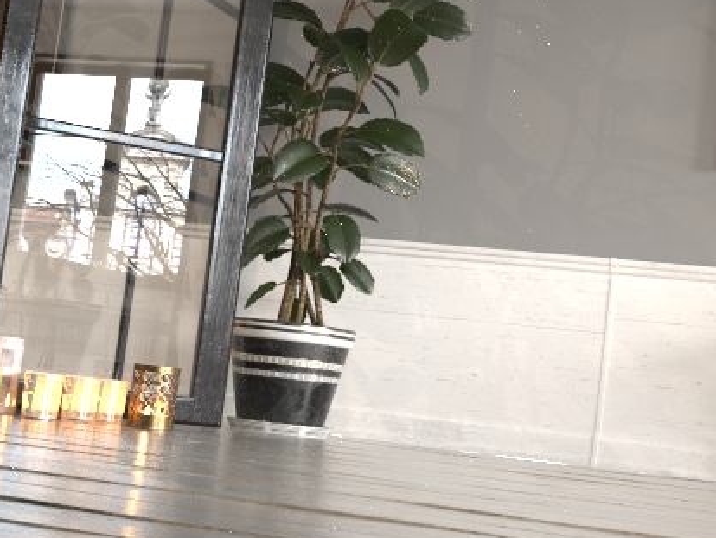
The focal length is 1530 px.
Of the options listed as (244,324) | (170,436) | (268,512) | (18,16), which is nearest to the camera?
(268,512)

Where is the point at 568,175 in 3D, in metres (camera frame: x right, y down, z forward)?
(0.62, -0.27, 4.47)

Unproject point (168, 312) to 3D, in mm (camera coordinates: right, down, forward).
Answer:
(-448, 102, 3664)

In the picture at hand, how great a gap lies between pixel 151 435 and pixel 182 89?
94 centimetres

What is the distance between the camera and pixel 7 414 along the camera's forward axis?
3.36m

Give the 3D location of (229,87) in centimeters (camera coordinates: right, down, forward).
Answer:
(-31, -44, 374)

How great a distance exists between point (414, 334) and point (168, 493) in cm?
288

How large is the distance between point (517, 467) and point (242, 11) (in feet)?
4.23

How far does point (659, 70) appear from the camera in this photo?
14.5ft

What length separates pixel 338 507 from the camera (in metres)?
1.73

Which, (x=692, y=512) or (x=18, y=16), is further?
(x=18, y=16)

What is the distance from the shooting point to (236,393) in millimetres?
4150

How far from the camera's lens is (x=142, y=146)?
3.64 meters

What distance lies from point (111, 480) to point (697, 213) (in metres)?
2.86

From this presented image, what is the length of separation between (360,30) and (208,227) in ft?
2.44

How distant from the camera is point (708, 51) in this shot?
437 centimetres

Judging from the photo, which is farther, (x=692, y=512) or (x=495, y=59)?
(x=495, y=59)

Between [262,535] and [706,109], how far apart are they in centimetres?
325

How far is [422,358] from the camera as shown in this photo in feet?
14.9

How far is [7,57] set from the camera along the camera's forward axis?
3509 millimetres

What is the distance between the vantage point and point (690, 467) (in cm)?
424

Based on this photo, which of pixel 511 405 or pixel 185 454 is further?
pixel 511 405

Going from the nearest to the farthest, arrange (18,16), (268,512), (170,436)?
1. (268,512)
2. (170,436)
3. (18,16)
